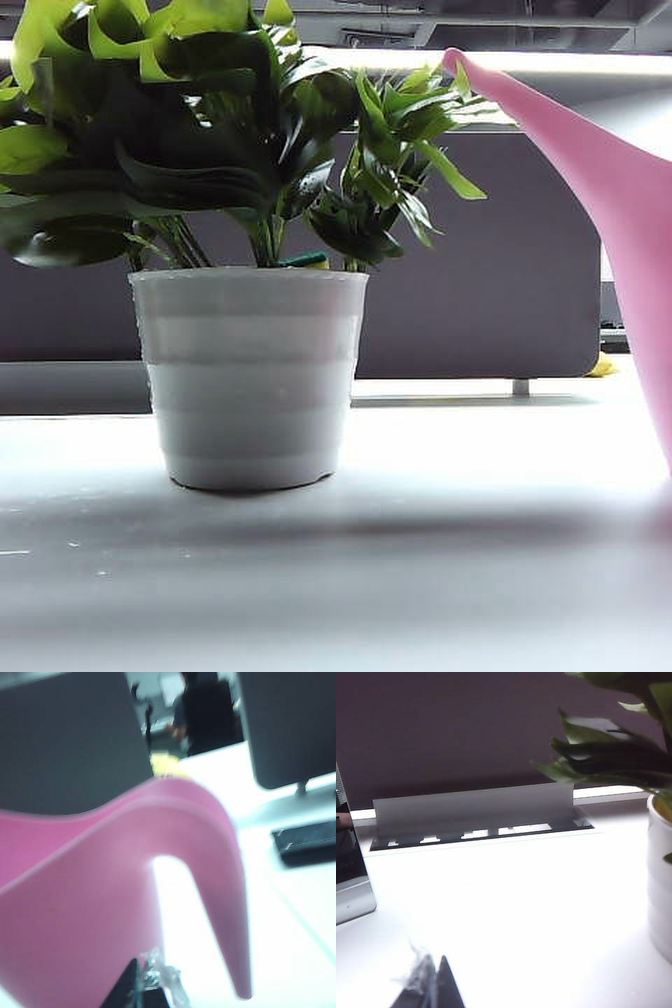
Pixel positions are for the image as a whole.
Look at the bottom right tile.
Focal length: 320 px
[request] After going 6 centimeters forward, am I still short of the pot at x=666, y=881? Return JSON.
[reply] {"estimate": true}
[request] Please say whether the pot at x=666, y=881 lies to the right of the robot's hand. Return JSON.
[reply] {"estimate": true}
